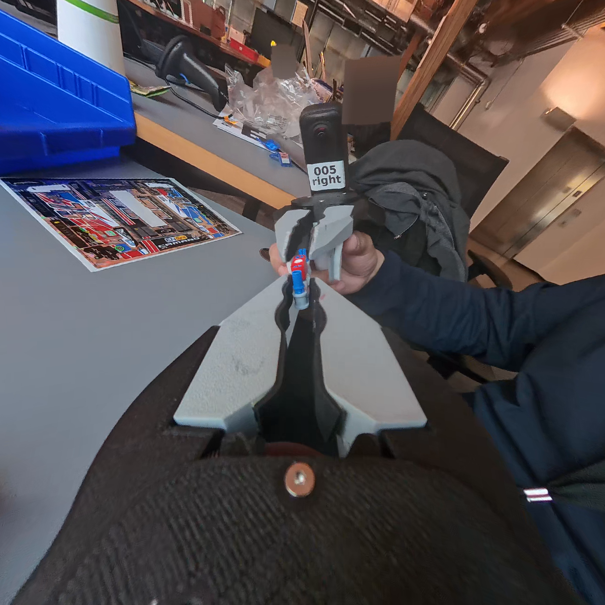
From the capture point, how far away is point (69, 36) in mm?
366

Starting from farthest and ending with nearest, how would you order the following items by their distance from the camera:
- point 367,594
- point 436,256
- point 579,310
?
point 436,256 > point 579,310 > point 367,594

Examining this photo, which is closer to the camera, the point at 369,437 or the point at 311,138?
the point at 369,437

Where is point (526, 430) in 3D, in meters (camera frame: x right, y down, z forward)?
(0.203, 0.116, 0.230)

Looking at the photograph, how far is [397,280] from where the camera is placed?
342mm

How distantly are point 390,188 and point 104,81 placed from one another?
749mm

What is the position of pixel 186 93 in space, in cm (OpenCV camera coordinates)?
(-26.3, -47.3, 57.5)

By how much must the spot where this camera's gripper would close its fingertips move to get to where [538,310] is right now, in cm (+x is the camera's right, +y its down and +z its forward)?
(30.9, 2.5, 18.0)

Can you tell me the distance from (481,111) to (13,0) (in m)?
6.865

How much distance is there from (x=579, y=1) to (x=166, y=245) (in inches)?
244.67

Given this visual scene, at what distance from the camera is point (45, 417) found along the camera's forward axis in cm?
14.6

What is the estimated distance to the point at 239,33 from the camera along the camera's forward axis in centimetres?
389.2

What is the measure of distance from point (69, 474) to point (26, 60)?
526 mm

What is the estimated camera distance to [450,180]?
2.837 ft

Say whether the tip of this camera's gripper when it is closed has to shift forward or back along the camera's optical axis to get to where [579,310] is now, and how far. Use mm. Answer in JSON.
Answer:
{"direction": "forward", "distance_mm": 134}

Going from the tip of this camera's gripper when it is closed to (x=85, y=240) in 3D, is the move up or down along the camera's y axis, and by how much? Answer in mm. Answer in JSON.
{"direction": "up", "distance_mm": 45}

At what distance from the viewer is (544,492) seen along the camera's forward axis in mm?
195

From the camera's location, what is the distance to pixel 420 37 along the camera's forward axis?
4.838 metres

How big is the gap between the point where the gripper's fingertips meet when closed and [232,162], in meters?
0.322

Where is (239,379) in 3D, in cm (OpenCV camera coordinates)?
(-1.8, 2.3, 7.5)

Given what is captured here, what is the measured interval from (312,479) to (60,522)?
0.505ft

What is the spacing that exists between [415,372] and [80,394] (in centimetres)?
19.7

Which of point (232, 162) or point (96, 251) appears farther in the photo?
point (232, 162)

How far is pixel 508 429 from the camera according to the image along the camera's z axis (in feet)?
0.780

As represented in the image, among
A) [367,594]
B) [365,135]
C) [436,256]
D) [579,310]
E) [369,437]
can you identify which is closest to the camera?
[367,594]

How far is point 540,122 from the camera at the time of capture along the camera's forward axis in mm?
4042

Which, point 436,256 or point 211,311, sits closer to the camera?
point 211,311
